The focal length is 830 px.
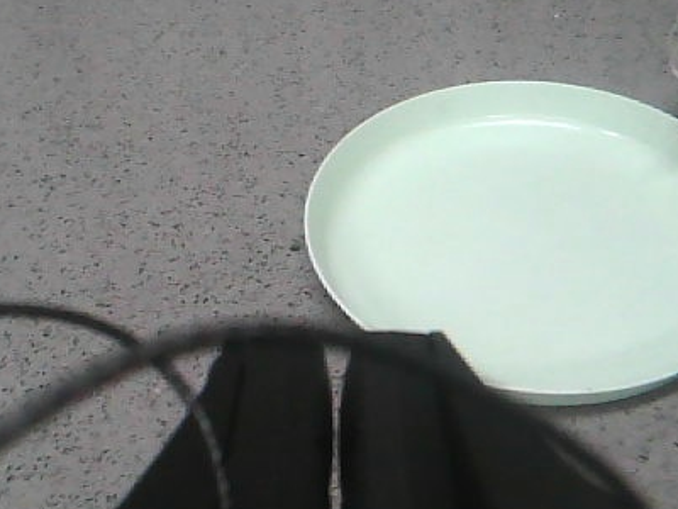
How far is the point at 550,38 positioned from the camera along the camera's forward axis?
46.8 centimetres

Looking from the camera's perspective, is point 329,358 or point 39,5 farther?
point 39,5

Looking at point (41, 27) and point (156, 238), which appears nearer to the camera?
point (156, 238)

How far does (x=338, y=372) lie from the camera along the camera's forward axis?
0.969ft

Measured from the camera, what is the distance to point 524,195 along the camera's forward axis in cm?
36.8

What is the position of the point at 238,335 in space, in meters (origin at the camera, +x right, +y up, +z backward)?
(-0.014, -0.011, -0.114)

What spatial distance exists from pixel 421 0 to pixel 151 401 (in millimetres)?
317

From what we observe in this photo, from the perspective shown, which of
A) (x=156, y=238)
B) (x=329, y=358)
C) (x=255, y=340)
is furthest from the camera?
(x=156, y=238)

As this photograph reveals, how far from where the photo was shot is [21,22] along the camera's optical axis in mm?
523

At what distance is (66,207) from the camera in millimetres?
389

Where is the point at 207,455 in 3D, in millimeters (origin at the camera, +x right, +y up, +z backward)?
(-13, -20, -84)

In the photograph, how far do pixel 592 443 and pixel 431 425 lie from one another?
0.672ft

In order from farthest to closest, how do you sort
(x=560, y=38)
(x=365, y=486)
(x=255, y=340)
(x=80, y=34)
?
(x=80, y=34) → (x=560, y=38) → (x=255, y=340) → (x=365, y=486)

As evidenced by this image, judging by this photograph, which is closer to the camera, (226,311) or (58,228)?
(226,311)

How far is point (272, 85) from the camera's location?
452 mm

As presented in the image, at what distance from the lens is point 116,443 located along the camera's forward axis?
29.6 cm

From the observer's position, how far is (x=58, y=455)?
0.294 m

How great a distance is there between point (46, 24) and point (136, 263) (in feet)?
0.785

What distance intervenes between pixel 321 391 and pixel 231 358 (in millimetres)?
12

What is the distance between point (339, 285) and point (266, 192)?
8.1 cm

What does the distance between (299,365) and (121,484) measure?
0.204m

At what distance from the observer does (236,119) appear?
43.1cm

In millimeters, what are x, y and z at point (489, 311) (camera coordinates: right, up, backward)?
(58, -22, -322)
